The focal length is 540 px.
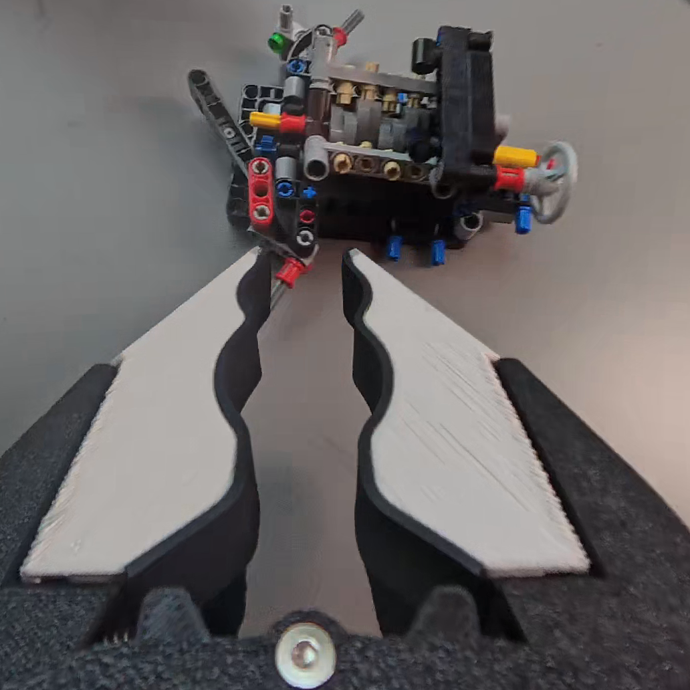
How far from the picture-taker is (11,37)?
20.1 cm

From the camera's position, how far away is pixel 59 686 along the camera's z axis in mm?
50

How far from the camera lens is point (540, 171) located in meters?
0.16

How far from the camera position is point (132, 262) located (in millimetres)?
186

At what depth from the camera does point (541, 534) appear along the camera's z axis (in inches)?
2.78

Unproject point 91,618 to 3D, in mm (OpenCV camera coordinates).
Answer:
(-28, 29, 59)

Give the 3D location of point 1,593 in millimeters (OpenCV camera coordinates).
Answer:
(-39, 27, 60)

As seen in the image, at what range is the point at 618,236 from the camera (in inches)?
8.16

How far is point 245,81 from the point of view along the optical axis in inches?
8.15

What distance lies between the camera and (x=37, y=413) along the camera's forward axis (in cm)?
17.1

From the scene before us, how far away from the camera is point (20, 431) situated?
0.17 m
